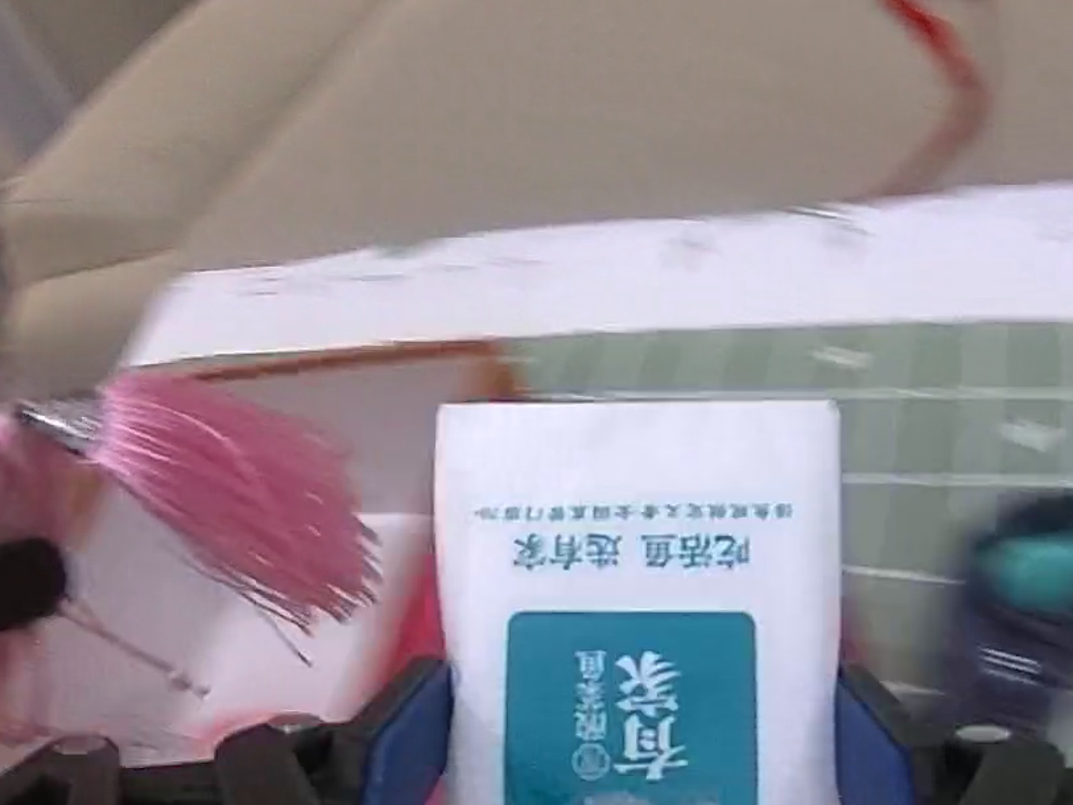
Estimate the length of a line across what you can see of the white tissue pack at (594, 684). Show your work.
True size ~ 4.9 cm
Endpoints: (454, 687), (834, 680)
Apparent size = sqrt((834 - 454)**2 + (687 - 680)**2) = 380 px
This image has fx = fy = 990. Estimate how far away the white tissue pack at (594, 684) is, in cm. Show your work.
Distance = focal length * true size / apparent size = 990 * 4.9 / 380 = 12.8 cm
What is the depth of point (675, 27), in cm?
77.3
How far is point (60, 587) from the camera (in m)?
0.192
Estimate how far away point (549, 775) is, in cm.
12.1
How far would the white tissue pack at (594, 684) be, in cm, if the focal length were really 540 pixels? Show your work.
Distance = focal length * true size / apparent size = 540 * 4.9 / 380 = 7.0 cm
